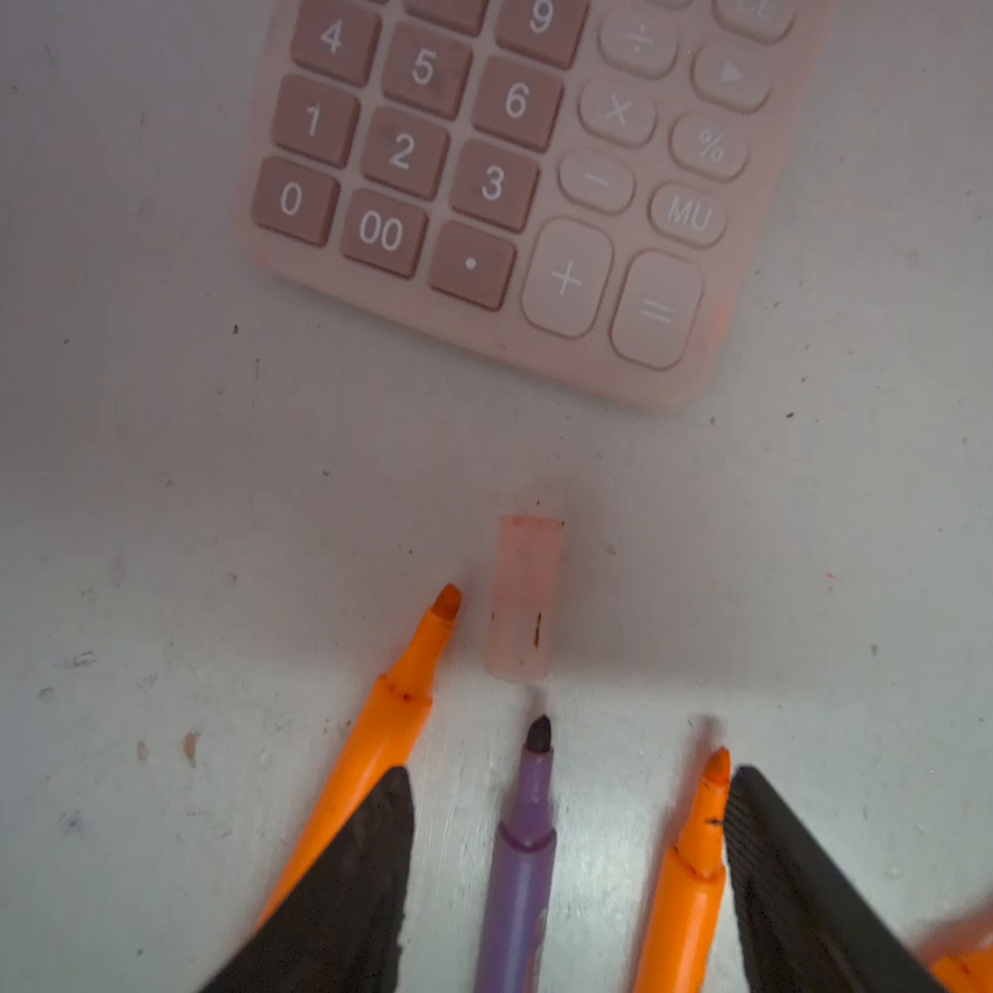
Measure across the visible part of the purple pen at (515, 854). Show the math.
Actual size ~ 1.4 cm
Edge pixels: (494, 852), (554, 860)
Size in pixels = sqrt((554 - 494)**2 + (860 - 852)**2) = 61 px
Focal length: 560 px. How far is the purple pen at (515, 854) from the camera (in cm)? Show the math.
Distance from the camera = focal length * actual size / size in pixels = 560 * 1.4 / 61 = 12.9 cm
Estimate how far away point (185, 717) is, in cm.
14.1
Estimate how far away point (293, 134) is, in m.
0.125
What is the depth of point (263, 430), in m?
0.141
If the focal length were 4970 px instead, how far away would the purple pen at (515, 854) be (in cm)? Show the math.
Distance from the camera = focal length * actual size / size in pixels = 4970 * 1.4 / 61 = 114.1 cm
